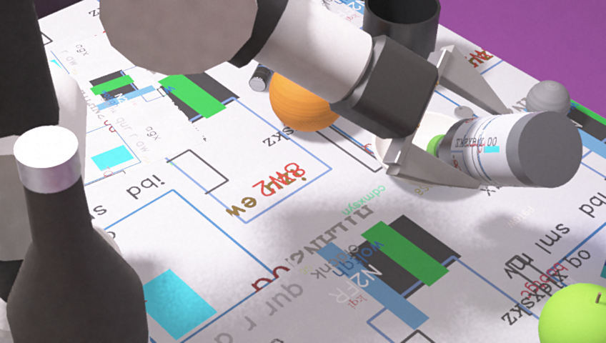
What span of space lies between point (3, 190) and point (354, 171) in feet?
1.204

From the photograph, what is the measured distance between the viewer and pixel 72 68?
102.1cm

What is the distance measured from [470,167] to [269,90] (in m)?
0.265

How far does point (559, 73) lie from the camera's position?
2.410m

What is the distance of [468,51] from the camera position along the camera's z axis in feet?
3.491

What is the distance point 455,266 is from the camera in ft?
2.750

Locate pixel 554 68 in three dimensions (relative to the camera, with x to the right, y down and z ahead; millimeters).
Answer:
(609, -251, 2427)

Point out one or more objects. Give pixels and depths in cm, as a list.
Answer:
- bottle (513,149): 68.0 cm

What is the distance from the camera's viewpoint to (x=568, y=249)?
0.857m

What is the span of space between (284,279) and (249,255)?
0.130ft

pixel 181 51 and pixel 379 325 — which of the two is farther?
pixel 379 325

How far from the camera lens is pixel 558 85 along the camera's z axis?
37.63 inches

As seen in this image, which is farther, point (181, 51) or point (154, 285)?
point (154, 285)

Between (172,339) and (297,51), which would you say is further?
(172,339)

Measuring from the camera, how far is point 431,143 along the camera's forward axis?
81.4 cm

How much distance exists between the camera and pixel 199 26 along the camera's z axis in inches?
24.97

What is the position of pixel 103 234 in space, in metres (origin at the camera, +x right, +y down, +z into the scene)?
(-0.161, 0.050, 0.806)

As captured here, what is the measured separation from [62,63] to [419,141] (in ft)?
1.232
